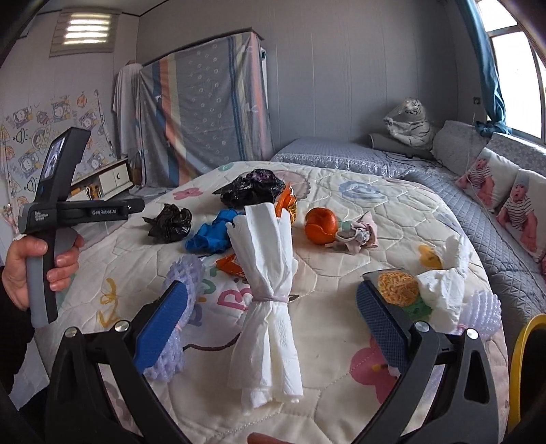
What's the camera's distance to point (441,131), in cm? 145.4 centimeters
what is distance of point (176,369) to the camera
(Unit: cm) 12.5 centimeters
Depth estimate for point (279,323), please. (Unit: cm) 13.8 centimeters
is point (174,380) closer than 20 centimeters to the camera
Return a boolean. true
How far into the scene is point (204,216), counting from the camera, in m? 0.385 meters
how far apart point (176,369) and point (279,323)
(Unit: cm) 9.5 centimeters
